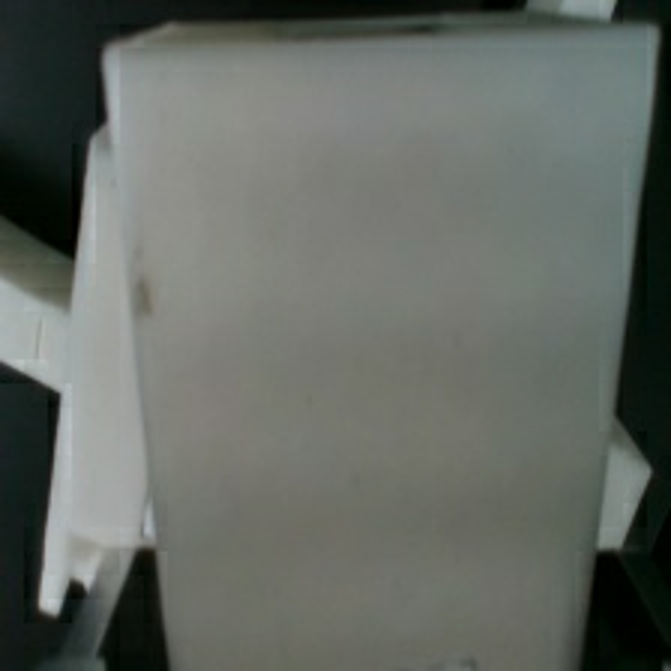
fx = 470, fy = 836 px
- Along the viewing direction, how far away is pixel x=16, y=459 in cm?
- 22.9 centimeters.
- For this image, determine the depth of pixel x=61, y=456. (in cm)
- 9.0 centimeters.
- Which has more distance from the camera: pixel x=40, y=645 or pixel x=55, y=322?
- Pixel x=40, y=645.
- Estimate depth: pixel x=642, y=286. (in cm)
- 24.5 centimeters.
- Depth reading at pixel x=615, y=492 in cm?
- 10.5 centimeters.
- What is the distance between the camera and pixel x=79, y=507 in cm?
- 9.2 centimeters.
- Next, the distance between pixel x=79, y=507 and pixel x=61, y=456. (in cm)
- 0.7 centimeters.
